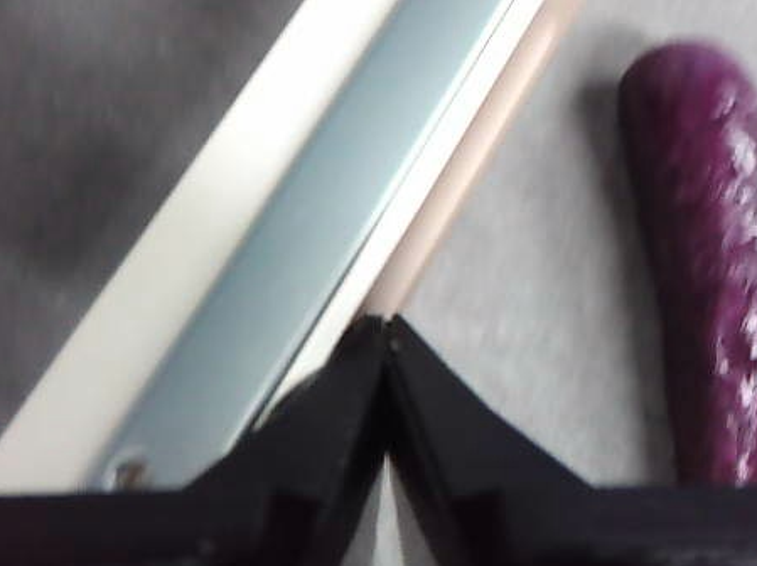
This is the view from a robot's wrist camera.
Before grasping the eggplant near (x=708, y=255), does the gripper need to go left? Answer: No.
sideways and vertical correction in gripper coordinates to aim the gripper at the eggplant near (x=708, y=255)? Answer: 9.3 cm to the right; 2.5 cm down.
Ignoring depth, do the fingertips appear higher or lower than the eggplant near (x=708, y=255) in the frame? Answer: Lower.
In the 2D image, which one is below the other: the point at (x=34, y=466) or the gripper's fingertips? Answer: The point at (x=34, y=466).
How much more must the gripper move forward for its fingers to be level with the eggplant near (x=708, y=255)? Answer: 9.6 cm.
